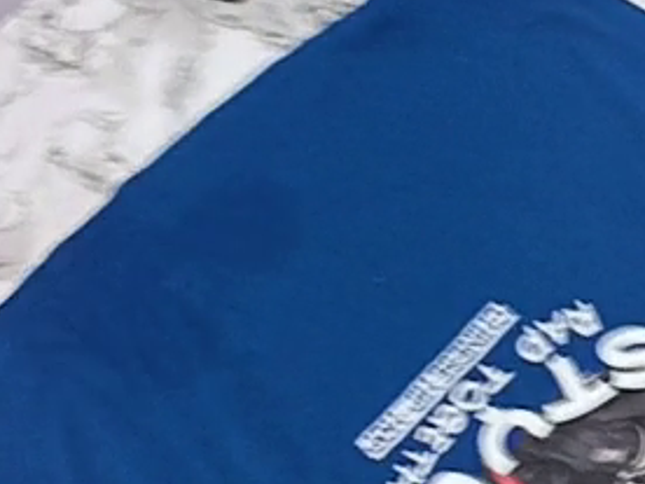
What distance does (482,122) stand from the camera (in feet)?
1.379

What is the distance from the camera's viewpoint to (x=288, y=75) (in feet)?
1.584

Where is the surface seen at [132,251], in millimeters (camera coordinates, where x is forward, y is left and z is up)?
(460, 112, -6)

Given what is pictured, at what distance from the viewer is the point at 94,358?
0.434 metres

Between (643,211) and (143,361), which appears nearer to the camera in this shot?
(643,211)

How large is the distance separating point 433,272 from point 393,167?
68 mm

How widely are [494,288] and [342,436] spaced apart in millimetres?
101

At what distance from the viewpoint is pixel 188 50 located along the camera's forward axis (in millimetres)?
530

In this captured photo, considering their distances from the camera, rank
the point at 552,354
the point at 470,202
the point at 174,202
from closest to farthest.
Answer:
the point at 552,354
the point at 470,202
the point at 174,202

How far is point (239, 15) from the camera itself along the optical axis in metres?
0.529

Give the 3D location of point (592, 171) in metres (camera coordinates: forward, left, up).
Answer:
(0.384, -0.135, 0.035)

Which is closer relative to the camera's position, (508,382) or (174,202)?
(508,382)

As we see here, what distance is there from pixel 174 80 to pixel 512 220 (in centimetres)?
25.4

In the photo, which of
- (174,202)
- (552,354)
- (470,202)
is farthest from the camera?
(174,202)

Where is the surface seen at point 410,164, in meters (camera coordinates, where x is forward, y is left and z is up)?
(0.423, -0.047, 0.041)

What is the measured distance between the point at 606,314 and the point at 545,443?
6.7 centimetres

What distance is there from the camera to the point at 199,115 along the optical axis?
49.5 centimetres

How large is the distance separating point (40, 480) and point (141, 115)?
23.8cm

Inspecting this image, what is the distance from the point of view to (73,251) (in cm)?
47.5

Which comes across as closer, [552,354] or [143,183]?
[552,354]

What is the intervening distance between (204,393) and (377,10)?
253mm

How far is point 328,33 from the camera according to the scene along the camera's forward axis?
489 millimetres

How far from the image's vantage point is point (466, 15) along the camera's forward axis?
45.8cm
